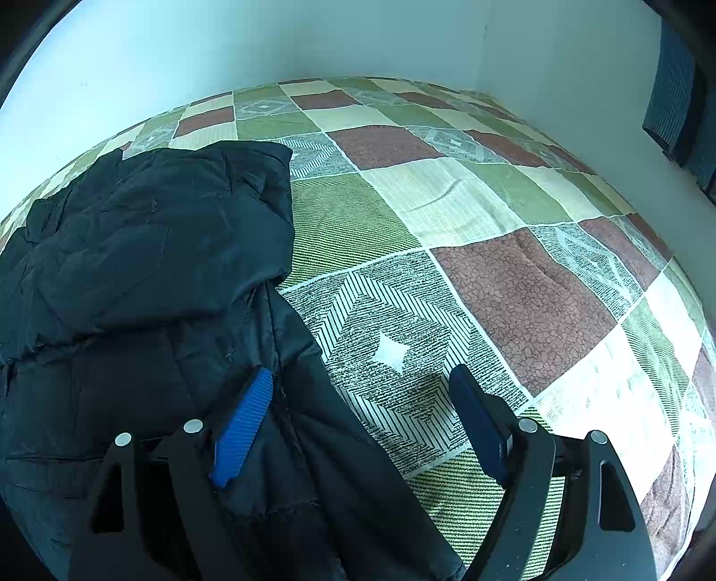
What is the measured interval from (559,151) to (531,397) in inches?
21.26

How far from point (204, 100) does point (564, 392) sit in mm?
702

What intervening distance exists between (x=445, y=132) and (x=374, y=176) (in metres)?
0.179

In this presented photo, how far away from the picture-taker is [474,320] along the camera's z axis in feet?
0.437

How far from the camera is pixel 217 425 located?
2.64 inches

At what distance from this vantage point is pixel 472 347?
0.406 feet

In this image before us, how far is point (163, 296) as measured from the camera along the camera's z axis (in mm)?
103

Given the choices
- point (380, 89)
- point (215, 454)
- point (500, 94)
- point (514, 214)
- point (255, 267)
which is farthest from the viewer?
point (500, 94)

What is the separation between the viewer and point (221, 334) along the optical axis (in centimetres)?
10.2

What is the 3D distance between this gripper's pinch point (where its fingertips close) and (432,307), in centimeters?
4.9

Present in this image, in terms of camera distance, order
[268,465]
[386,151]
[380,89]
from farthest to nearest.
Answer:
[380,89] > [386,151] > [268,465]

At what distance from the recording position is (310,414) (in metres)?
0.097

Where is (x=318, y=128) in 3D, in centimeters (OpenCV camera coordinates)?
(-5.1, -20.4, 27.9)

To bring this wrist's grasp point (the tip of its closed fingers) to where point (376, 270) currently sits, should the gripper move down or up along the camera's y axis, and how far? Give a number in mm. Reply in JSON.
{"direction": "up", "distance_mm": 53}

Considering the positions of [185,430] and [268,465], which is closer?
[185,430]

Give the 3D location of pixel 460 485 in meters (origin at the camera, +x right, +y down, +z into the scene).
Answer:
(0.038, 0.072, 0.084)

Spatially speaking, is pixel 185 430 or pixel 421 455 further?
pixel 421 455

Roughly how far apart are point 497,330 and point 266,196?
0.498ft

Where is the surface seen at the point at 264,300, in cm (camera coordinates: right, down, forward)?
(-4.4, 0.0, 11.8)

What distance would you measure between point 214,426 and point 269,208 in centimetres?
11.7

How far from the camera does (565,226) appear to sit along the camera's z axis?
0.201 metres

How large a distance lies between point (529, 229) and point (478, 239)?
59 millimetres

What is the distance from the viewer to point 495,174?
9.49 inches

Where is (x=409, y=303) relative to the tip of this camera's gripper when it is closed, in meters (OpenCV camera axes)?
(0.023, -0.034, 0.009)

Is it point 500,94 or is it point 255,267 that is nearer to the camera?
point 255,267

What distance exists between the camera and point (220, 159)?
0.531ft

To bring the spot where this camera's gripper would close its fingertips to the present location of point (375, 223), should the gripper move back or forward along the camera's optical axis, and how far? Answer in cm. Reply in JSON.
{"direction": "forward", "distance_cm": 4.7}
